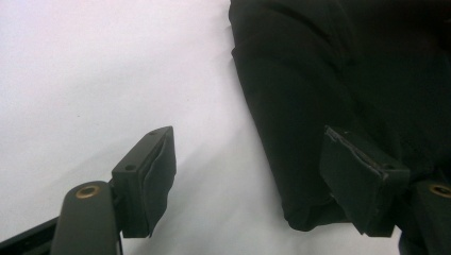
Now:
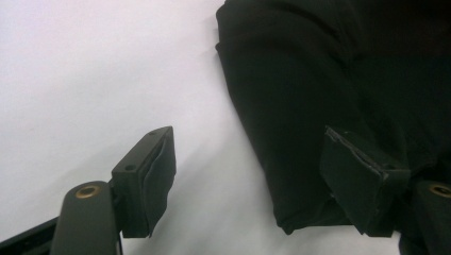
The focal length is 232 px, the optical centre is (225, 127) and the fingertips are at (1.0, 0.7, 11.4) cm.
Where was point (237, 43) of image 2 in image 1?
[246, 45]
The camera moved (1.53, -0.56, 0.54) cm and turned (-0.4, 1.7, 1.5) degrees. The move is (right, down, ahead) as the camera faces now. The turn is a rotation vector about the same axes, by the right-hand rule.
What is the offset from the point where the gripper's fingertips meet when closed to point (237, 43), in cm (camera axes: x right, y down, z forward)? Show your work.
Match in image 1: (246, 45)
Lens distortion: small
With the camera's turn undone = (246, 45) rotated by (0.4, -1.7, -1.5) degrees = (237, 43)
Disparity in x = 237 - 237 = 0 px, too small to triangulate
Depth by eye ≈ 15.8 cm
Right of the camera = (x - centre x) * depth / focal length = (237 - 225) * 15.8 / 232 = 0.8 cm
Down from the camera = (y - centre y) * depth / focal length = (43 - 127) * 15.8 / 232 = -5.7 cm
From the fingertips = (right, down, depth) - fingertips = (0.8, -5.7, 15.8) - (1.0, 0.7, 11.4) = (-0.2, -6.4, 4.4) cm
Between the fingers? no
